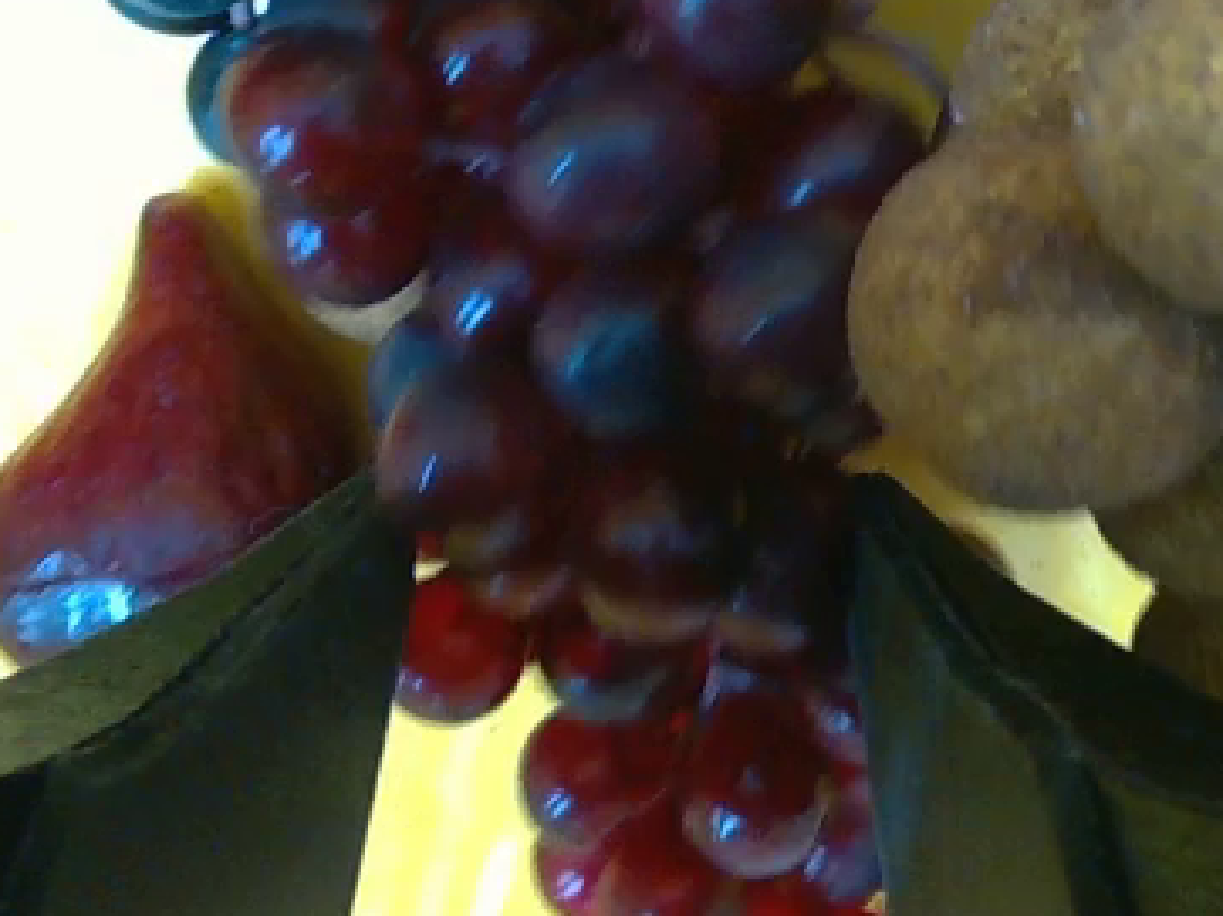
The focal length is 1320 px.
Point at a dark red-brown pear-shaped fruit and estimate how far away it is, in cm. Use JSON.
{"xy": [201, 427], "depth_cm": 16.2}
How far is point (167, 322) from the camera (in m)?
0.166
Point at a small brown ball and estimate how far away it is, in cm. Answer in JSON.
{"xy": [1049, 383], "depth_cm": 8.5}
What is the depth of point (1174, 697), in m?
0.085
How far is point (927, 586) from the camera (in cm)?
10.9
